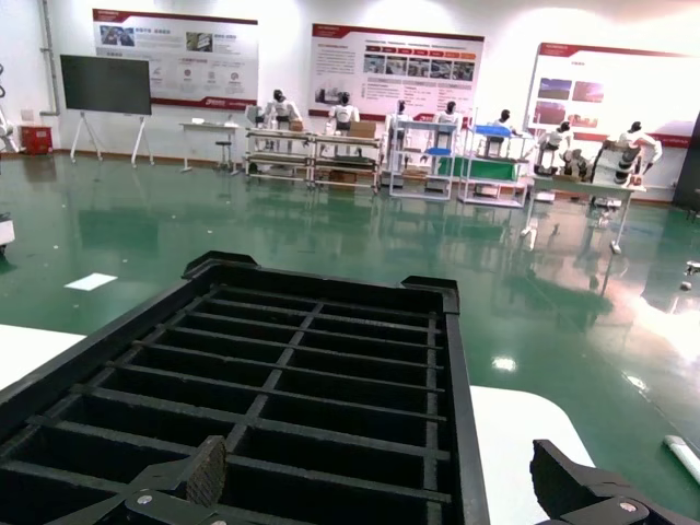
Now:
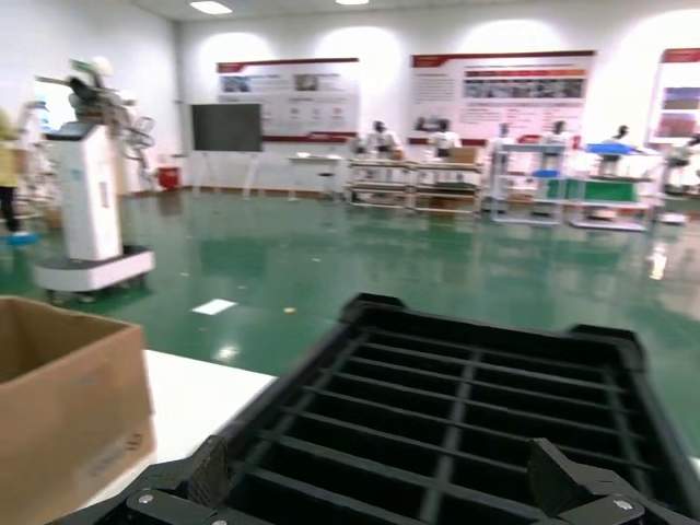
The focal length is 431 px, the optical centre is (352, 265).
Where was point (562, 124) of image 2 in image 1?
[454, 104]
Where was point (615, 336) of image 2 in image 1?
[442, 286]
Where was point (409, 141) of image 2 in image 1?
[310, 113]
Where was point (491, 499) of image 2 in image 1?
[294, 428]
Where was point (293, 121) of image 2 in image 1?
[186, 84]
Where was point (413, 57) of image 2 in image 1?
[315, 25]
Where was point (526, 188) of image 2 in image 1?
[421, 165]
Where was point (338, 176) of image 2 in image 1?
[236, 146]
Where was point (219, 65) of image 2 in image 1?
[96, 11]
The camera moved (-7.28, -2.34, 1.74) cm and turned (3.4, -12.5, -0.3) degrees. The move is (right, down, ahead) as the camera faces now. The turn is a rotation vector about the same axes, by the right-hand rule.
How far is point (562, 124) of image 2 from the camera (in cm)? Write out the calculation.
Match in image 1: (454, 104)
Lens distortion: small
With the camera's turn undone = (454, 104) rotated by (-3.4, 12.5, 0.3) degrees = (558, 122)
Shift in x = 558 - 562 = -4 px, too small to triangulate
Estimated depth ≈ 598.8 cm
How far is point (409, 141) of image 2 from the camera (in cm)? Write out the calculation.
Match in image 1: (310, 113)
Lens distortion: small
With the camera's turn undone = (310, 113) rotated by (-3.4, 12.5, 0.3) degrees = (405, 141)
Shift in x = 405 - 409 = -4 px, too small to triangulate
Estimated depth ≈ 678.4 cm
